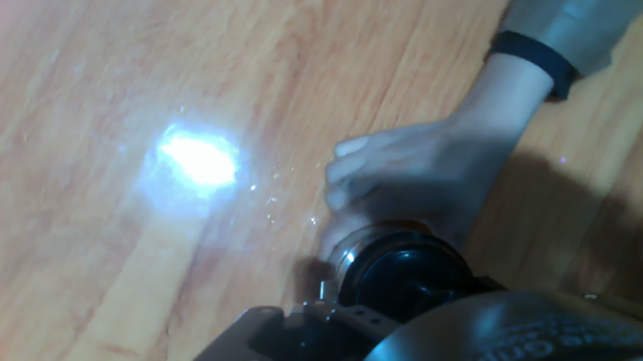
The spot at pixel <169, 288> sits 301 millimetres from the camera.
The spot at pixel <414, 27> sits 321 millimetres from the camera.
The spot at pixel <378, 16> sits 318 millimetres from the camera.
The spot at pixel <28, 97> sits 290 millimetres from the camera.
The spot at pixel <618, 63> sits 341 millimetres from the camera.
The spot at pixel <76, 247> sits 294 millimetres from the camera.
